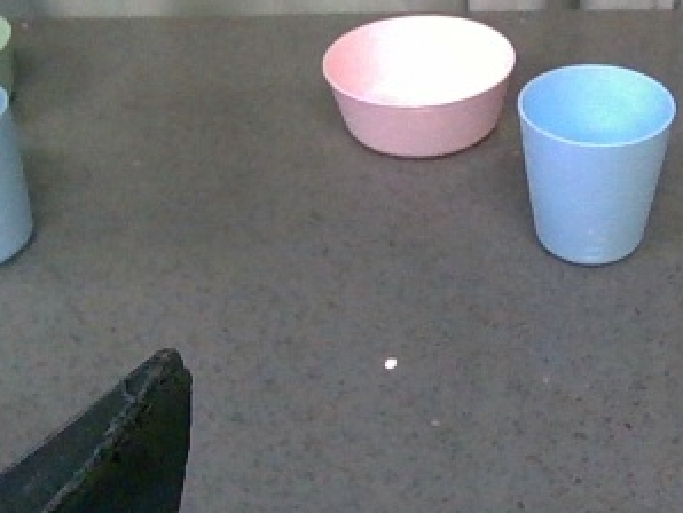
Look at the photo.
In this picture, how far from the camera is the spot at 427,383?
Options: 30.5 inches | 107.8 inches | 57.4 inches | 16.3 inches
16.3 inches
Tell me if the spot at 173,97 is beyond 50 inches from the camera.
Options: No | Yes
No
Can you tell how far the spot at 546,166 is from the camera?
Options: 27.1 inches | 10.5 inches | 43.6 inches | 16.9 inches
16.9 inches
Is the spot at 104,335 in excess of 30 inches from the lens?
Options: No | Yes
No
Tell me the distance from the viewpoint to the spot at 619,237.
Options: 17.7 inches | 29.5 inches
17.7 inches
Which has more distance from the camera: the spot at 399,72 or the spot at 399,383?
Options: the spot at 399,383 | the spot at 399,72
the spot at 399,72
